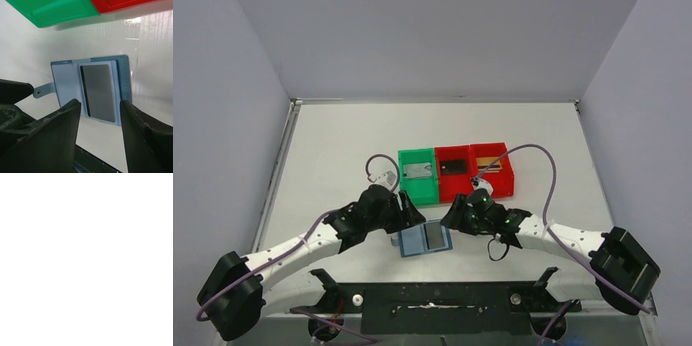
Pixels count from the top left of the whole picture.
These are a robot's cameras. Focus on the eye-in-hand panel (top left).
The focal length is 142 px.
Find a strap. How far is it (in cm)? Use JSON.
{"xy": [42, 91], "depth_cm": 24.8}
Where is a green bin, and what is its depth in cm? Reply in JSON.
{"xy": [60, 10], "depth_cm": 17.2}
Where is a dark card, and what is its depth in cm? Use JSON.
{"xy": [100, 92], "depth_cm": 21.0}
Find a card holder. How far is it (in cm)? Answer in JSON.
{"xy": [123, 83], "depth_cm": 18.6}
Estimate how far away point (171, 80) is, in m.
0.156
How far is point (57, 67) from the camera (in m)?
0.256
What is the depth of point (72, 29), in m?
0.221
